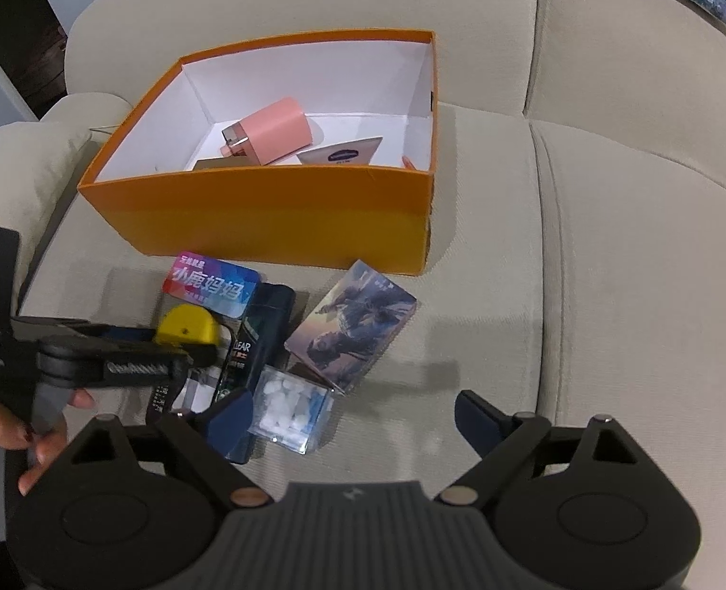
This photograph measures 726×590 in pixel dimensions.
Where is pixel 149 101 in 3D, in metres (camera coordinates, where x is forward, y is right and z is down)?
(0.309, -0.238, -0.220)

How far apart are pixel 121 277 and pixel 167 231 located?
11.6 centimetres

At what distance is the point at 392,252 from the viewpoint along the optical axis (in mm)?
280

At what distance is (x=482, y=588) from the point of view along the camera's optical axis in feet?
0.110

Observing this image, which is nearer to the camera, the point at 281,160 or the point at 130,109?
the point at 281,160

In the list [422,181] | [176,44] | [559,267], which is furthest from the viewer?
[176,44]

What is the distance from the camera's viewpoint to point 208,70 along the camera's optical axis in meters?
0.348

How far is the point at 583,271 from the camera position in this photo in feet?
1.009

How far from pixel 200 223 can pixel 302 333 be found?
127mm

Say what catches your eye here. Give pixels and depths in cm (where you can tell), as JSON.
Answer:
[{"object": "dark bottle", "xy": [261, 331], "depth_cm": 25.8}, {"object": "picture box", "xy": [352, 322], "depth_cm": 27.0}, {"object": "pink-and-blue card", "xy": [211, 284], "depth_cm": 30.3}, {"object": "pale card", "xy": [340, 153]}, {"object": "beige sofa", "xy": [623, 274], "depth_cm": 30.2}, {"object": "orange box", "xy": [276, 212], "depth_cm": 25.1}]

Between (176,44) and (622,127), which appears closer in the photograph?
(622,127)

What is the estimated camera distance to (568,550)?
3.8 centimetres

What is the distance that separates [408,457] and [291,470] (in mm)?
91

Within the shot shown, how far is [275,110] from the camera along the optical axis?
346 millimetres

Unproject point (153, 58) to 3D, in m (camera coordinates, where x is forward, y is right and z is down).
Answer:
(0.479, -0.387, -0.449)

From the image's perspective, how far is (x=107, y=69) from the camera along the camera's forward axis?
498mm

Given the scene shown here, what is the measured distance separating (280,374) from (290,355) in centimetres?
4.1

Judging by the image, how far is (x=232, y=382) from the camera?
0.248 meters
